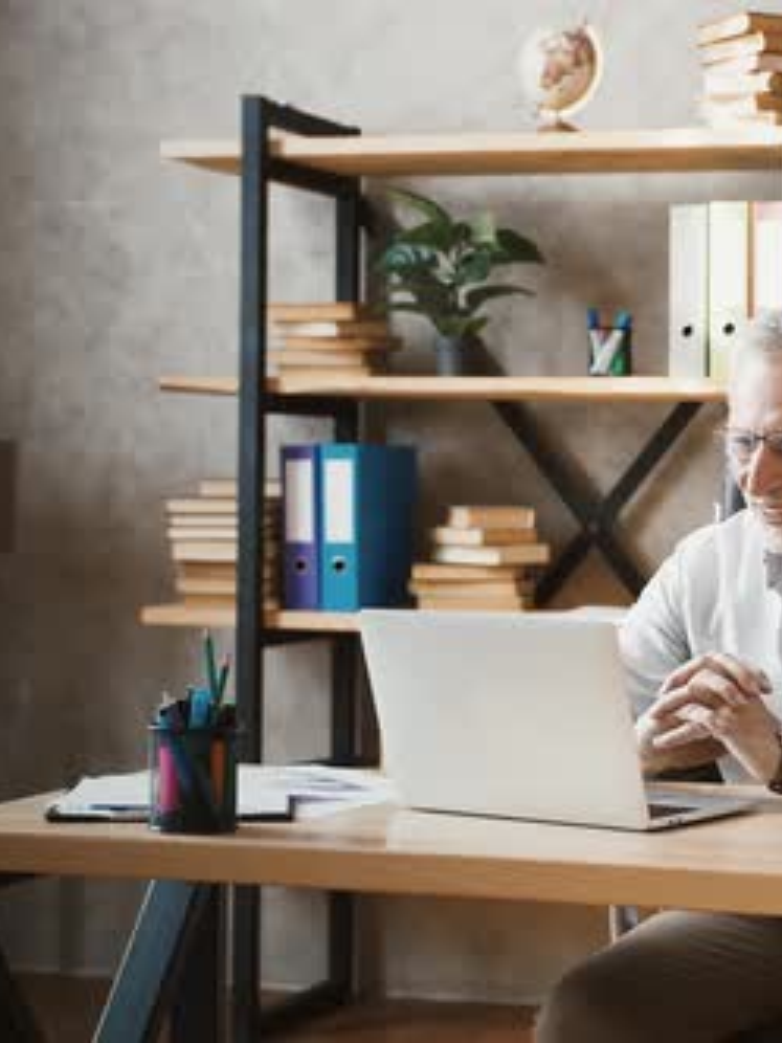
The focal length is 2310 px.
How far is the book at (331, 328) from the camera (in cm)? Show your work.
Edge pixels: (271, 329), (389, 329)
Actual size ≈ 20.8 cm
Size in pixels = 389 − 271 = 118 px
Distance = focal length × actual size / size in pixels = 2310 × 20.8 / 118 = 407.2 cm
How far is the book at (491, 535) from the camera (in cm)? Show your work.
Edge pixels: (431, 535), (538, 537)
Actual size ≈ 18.8 cm
Size in pixels = √((538 − 431)² + (537 − 535)²) = 107 px
Distance = focal length × actual size / size in pixels = 2310 × 18.8 / 107 = 405.9 cm
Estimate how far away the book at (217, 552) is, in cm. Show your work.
Edge pixels: (170, 551), (275, 551)
Actual size ≈ 18.7 cm
Size in pixels = 275 − 170 = 105 px
Distance = focal length × actual size / size in pixels = 2310 × 18.7 / 105 = 411.4 cm
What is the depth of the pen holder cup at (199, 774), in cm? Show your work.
Edge pixels: (194, 728), (194, 834)
Actual size ≈ 9.3 cm
Size in pixels = 834 − 728 = 106 px
Distance = focal length × actual size / size in pixels = 2310 × 9.3 / 106 = 202.7 cm
